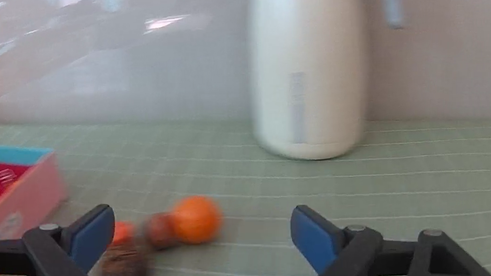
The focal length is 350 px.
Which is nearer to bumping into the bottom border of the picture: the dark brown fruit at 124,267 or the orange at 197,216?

the dark brown fruit

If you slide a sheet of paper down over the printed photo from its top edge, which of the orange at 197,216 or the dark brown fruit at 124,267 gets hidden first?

the orange

